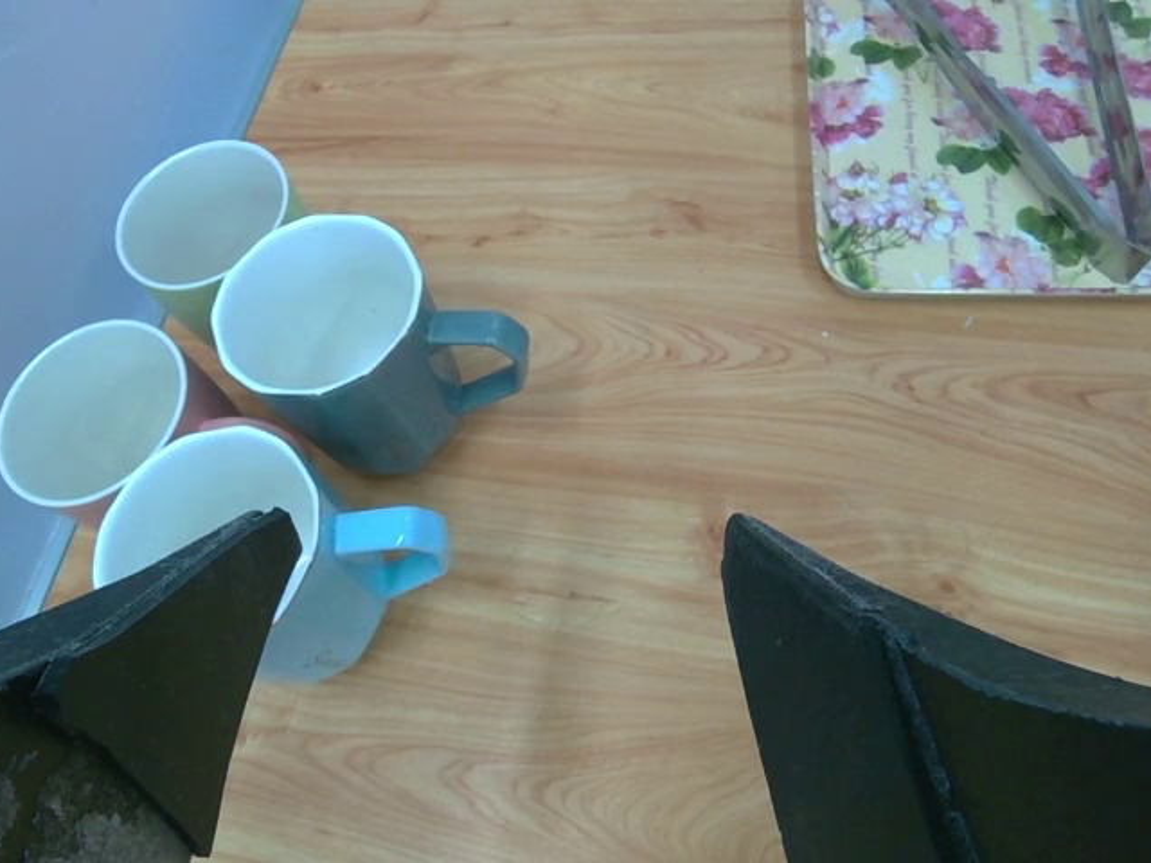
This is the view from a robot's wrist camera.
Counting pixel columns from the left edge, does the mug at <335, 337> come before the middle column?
Yes
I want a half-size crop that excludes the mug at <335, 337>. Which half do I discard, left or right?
Left
